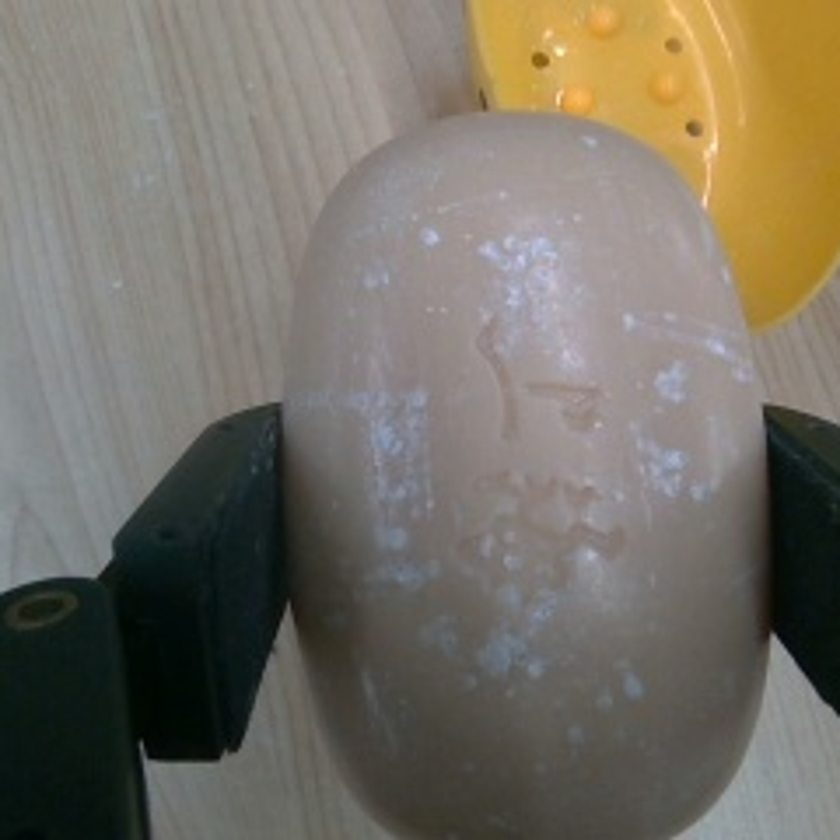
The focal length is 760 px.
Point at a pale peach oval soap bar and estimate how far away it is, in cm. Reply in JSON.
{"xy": [526, 460], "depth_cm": 6.9}
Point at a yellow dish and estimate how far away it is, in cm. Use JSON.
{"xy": [733, 78], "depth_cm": 15.7}
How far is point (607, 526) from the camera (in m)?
0.07
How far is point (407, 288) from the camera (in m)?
0.07
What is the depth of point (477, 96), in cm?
19.6
